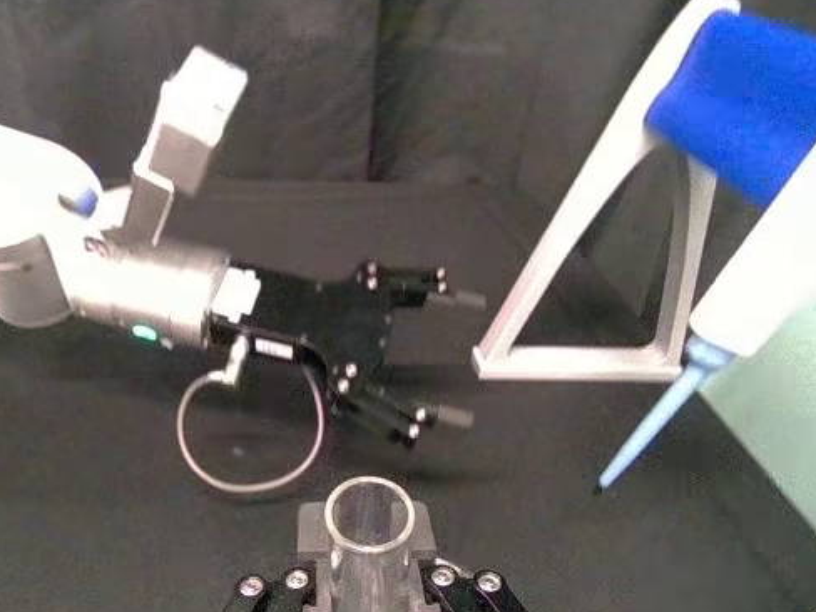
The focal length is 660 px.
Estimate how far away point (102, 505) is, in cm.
38.8
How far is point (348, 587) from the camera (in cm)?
14.1
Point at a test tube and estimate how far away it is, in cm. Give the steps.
Pixel: (368, 510)
Edges: (330, 566), (408, 566)
Size in the image = 408 - 330 = 78 px
Physical size ≈ 1.7 cm
Depth = focal length · physical size / size in the image = 660 · 1.7 / 78 = 14.4 cm
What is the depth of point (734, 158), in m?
0.322
